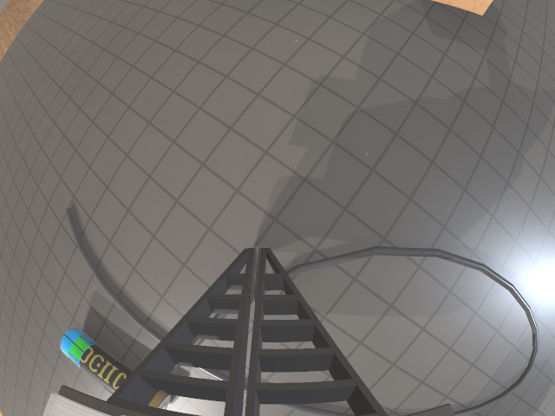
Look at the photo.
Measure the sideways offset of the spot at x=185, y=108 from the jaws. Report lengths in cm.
3.7 to the left
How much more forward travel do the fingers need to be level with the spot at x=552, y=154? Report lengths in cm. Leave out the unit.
1.7
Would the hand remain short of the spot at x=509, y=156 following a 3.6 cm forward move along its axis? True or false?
false
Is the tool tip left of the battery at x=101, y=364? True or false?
false
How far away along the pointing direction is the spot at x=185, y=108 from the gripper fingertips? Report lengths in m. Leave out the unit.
0.046
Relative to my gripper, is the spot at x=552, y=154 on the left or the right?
right
